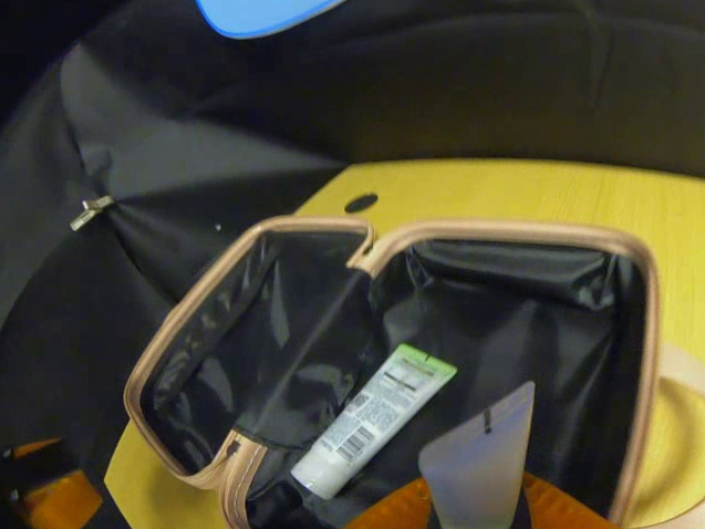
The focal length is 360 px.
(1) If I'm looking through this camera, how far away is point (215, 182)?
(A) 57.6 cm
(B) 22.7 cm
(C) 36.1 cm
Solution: (A)
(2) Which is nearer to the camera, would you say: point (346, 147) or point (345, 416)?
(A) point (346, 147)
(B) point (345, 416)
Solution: (B)
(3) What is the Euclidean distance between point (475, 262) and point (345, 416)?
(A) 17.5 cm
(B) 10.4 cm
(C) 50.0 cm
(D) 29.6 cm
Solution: (A)
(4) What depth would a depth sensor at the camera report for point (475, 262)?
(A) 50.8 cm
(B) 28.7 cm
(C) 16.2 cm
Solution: (B)
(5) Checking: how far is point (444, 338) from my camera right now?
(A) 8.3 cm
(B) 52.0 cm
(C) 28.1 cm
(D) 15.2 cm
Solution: (C)
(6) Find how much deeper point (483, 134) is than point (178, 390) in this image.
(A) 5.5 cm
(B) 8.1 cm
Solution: (B)
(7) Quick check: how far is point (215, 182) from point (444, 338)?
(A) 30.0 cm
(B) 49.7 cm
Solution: (B)
